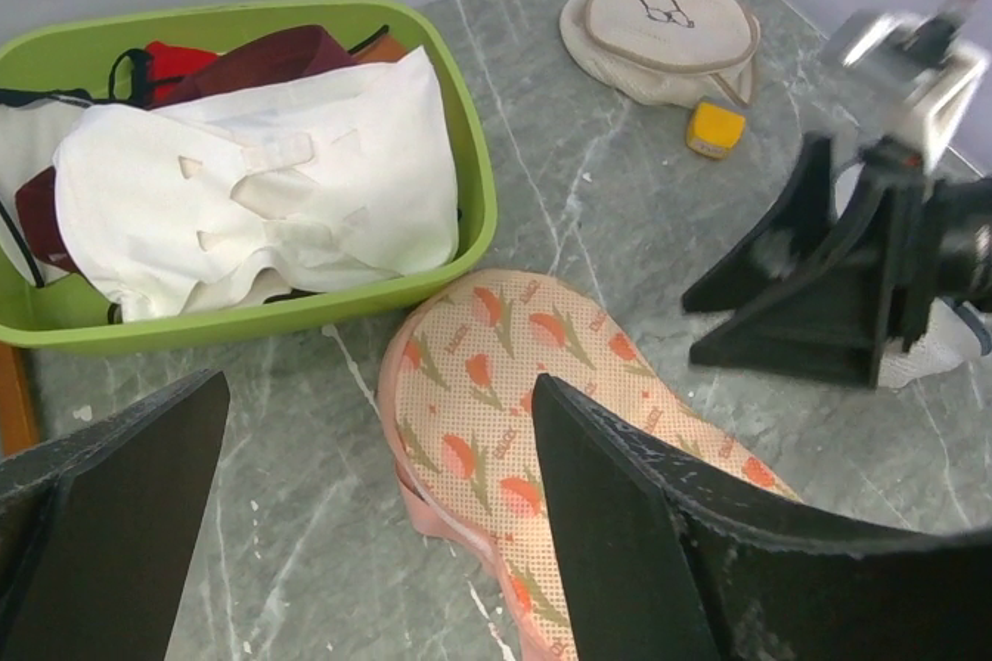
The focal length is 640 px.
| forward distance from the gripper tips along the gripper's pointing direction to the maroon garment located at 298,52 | 0.31 meters |
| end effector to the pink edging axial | 0.07 meters |
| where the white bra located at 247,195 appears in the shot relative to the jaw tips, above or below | above |
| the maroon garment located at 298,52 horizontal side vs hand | left |
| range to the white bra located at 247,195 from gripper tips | 0.31 meters |
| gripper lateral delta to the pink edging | 0.02 meters right |
